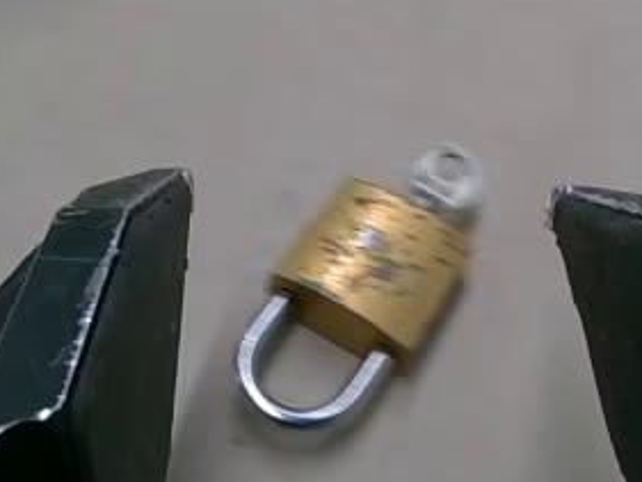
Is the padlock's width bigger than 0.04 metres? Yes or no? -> No
